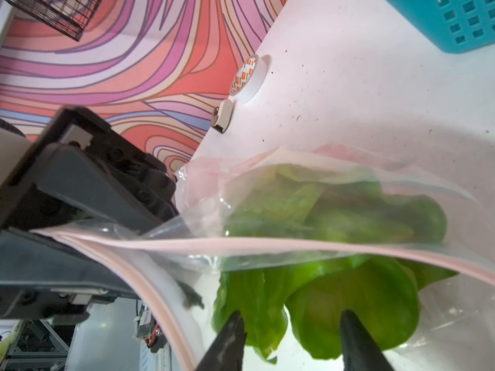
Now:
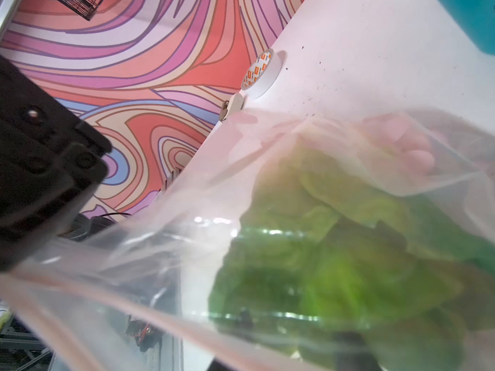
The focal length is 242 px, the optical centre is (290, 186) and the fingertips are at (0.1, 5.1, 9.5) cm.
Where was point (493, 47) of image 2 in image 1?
[450, 47]
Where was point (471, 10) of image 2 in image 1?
[426, 17]
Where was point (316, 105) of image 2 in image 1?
[301, 107]
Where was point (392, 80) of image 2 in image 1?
[367, 80]
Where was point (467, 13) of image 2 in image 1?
[423, 20]
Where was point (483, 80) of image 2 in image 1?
[444, 77]
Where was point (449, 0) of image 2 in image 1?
[407, 10]
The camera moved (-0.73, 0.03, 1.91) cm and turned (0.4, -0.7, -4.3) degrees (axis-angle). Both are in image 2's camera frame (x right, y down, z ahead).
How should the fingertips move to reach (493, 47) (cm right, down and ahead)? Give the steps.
Same point in image 1: (450, 47)
Lens distortion: small
Without the rotation = (450, 47) rotated by (-0.4, 0.7, 4.3) degrees = (464, 61)
Shift in x = 464 - 493 = -29 px
Pixels from centre = 464 - 290 = 174 px
Depth = (focal length · move right - pixels from centre · move ahead) / shift = (242 · (-0.73) - 174 · 1.91) / (-29) = (-176.66 - 332.34) / (-29) = -509 / (-29) = 17.6 cm
Right of the camera ≈ 14.8 cm
Down from the camera ≈ -9.4 cm
From the fingertips = (right, down, depth) - fingertips = (14.8, -9.4, 17.6) - (0.1, 5.1, 9.5) = (14.7, -14.5, 8.1) cm
Is that point where the fingertips would close? no
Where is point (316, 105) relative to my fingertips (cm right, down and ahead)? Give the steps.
Same point in image 1: (301, 107)
Lens distortion: small
Without the rotation = (301, 107) rotated by (-0.4, 0.7, 4.3) degrees = (310, 110)
Shift in x = 310 - 316 = -6 px, too small to triangulate
Depth by eye ≈ 31.6 cm
Right of the camera ≈ 3.3 cm
Down from the camera ≈ -9.8 cm
From the fingertips = (right, down, depth) - fingertips = (3.3, -9.8, 31.6) - (0.1, 5.1, 9.5) = (3.2, -14.9, 22.1) cm
Is that point where the fingertips would close? no
